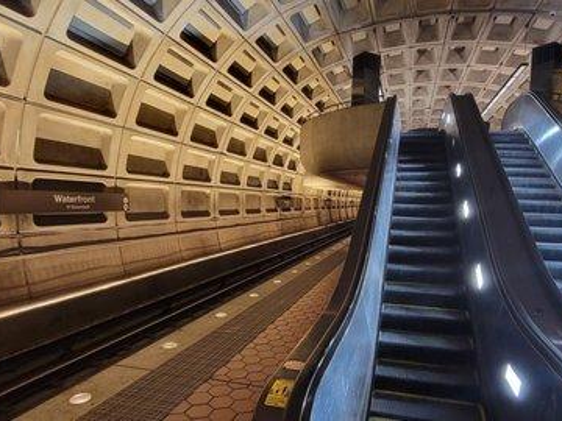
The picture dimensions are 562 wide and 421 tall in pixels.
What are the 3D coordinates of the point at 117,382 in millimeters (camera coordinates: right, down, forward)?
(-1660, 1795, 3961)

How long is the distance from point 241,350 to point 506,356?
120 inches

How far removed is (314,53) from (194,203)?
566cm

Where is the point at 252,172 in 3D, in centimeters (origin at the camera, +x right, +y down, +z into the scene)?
(-80, -117, 1105)

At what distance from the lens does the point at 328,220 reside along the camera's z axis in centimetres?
1829

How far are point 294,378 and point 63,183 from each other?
509 centimetres

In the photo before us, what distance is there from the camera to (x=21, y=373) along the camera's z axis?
4185 mm

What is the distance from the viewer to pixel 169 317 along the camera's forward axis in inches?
226

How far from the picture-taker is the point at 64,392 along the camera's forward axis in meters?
3.91

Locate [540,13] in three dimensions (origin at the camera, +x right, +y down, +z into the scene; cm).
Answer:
(631, -479, 786)

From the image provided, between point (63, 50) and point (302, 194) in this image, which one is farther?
point (302, 194)

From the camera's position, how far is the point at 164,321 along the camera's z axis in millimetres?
5693

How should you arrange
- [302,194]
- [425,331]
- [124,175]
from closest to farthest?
[425,331]
[124,175]
[302,194]

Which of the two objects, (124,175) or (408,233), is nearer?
(408,233)

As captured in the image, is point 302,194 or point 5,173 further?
point 302,194

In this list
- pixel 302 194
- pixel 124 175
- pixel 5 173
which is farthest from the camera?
pixel 302 194

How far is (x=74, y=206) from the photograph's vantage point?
532 cm

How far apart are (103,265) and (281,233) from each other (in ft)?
23.8

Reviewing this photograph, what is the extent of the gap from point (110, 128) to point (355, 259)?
484 centimetres

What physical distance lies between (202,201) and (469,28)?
28.0 feet

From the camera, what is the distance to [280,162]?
12761 millimetres

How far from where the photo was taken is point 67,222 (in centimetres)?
554

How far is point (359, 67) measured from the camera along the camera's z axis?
33.4ft
